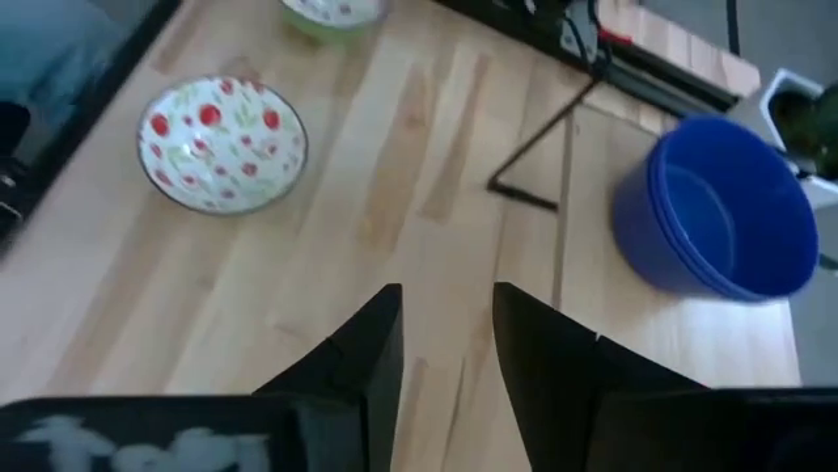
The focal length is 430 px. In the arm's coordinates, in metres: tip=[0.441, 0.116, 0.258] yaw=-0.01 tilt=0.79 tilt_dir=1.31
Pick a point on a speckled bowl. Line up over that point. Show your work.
Speckled bowl: at (223, 142)
Where the gripper would land: (350, 379)
Error right in the picture ~ -0.126 m
Error up in the picture ~ 0.190 m
Picture right, in the arm's axes = (cos(yaw), sin(yaw)) = (cos(-0.01), sin(-0.01)) = (1.000, -0.010)
Picture up, in the arm's axes = (-sin(yaw), cos(yaw)) = (0.010, 1.000)
Move = error right * picture right + error up * picture up = -0.126 * (1.000, -0.010) + 0.190 * (0.010, 1.000) = (-0.124, 0.191) m
New position = tip + move = (0.441, 0.116) + (-0.124, 0.191) = (0.317, 0.307) m
Distance to move = sqrt((-0.124)**2 + 0.191**2) = 0.228 m
Lined up before moving (within 0.02 m)? 0.228 >= 0.02, so no
